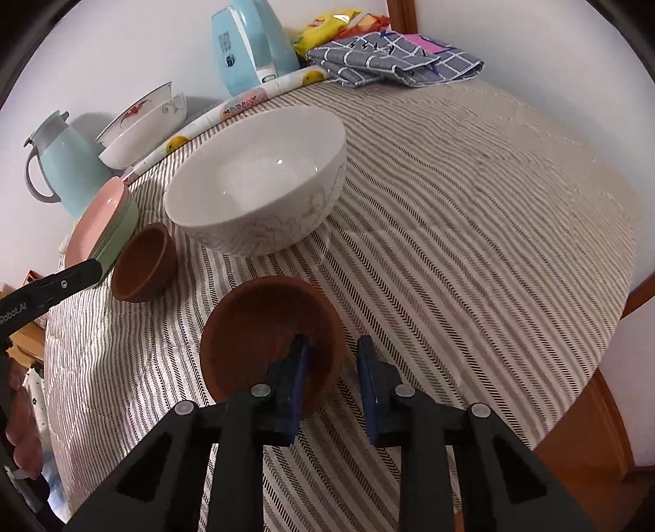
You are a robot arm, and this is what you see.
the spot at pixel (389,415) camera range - 68 millimeters
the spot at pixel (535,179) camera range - 162 millimeters
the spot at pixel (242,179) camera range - 176 millimeters
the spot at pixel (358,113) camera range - 244 millimeters
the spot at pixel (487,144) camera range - 191 millimeters
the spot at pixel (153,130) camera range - 266 millimeters
